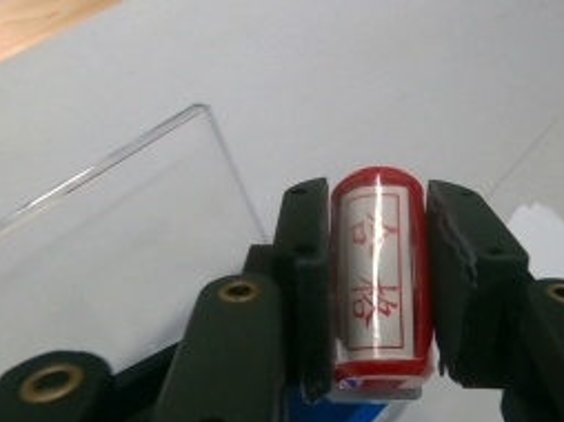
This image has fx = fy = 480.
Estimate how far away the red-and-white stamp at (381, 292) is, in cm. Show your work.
Real span: about 5.1 cm
Edges: (381, 167), (381, 396)
Apparent span = 396 - 167 = 229 px
Depth = focal length * real span / apparent span = 480 * 5.1 / 229 = 10.7 cm
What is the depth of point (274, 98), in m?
0.310
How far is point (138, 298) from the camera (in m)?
0.236
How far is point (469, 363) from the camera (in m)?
0.090
